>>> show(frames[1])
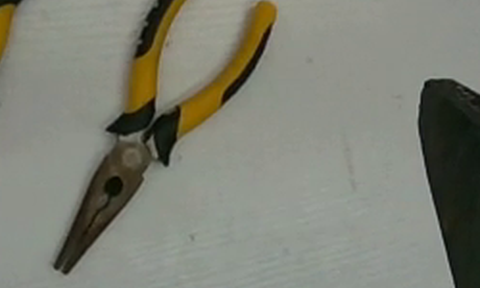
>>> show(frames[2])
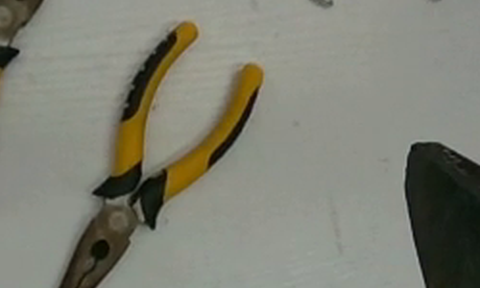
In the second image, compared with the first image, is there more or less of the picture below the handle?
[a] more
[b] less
b
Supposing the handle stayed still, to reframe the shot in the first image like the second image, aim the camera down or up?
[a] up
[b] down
a
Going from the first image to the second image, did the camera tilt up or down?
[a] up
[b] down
a
